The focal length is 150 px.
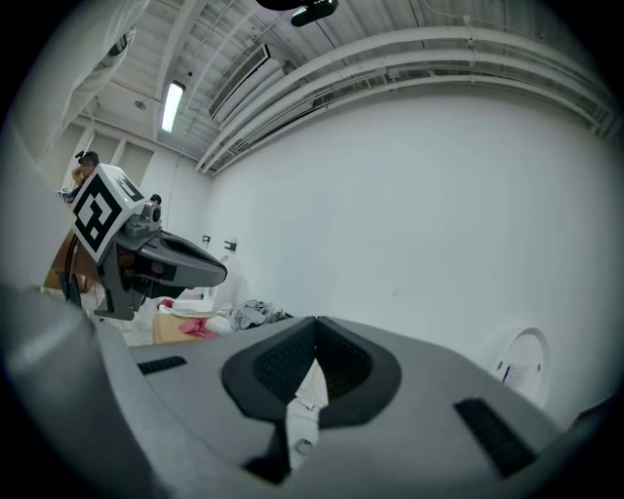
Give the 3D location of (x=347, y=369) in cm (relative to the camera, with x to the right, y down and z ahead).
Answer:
(2.1, 7.9, 7.7)

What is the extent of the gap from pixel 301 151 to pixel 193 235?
3.135 meters

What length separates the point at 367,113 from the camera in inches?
37.33

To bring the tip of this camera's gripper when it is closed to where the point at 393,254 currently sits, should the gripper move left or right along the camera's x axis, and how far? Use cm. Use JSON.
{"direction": "right", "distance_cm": 41.7}

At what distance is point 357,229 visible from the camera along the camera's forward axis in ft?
2.806

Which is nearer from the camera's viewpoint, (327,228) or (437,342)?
(437,342)

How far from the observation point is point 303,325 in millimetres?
96

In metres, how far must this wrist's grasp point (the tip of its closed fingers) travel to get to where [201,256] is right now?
0.173

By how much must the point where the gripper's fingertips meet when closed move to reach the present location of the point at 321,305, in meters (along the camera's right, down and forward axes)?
(0.046, 0.321, 0.787)

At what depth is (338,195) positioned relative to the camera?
97.1cm

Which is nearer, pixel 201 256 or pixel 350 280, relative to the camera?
pixel 201 256

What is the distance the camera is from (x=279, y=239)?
123.1 cm

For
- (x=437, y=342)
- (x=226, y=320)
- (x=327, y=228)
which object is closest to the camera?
(x=437, y=342)

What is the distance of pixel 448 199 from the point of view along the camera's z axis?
1.921 feet

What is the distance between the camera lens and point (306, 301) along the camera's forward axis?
960 mm

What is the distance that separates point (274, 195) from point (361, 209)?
3.010 ft

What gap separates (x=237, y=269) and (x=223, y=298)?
1.221 feet

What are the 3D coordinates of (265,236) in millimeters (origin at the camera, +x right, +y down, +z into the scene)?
(-467, -97, 1351)

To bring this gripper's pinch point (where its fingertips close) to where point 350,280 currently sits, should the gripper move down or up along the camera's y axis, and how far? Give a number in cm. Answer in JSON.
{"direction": "down", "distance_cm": 14.1}

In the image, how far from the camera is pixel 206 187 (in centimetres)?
305.4

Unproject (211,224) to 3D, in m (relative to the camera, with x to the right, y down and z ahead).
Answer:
(-1.986, -0.420, 2.457)

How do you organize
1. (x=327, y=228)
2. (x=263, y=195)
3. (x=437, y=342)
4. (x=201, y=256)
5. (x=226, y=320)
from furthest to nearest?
(x=263, y=195) > (x=327, y=228) > (x=226, y=320) > (x=437, y=342) > (x=201, y=256)

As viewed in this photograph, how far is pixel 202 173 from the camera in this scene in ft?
9.712

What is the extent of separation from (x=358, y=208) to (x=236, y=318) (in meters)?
0.980

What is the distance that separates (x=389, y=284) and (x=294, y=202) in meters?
0.942

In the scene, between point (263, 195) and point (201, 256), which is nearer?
point (201, 256)

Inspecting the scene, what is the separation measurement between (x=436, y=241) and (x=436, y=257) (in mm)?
82
